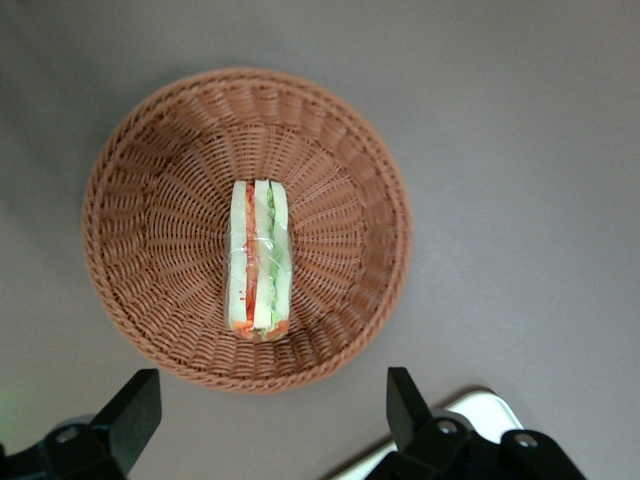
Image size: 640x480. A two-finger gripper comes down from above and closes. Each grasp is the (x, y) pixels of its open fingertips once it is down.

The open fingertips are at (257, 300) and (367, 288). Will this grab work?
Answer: No

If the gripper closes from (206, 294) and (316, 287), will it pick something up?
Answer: Yes

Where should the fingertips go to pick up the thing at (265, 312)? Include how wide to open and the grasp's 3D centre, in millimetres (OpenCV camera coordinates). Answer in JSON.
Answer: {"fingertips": [[212, 266], [304, 311]], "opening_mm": 80, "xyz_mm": [-50, 35, 305]}

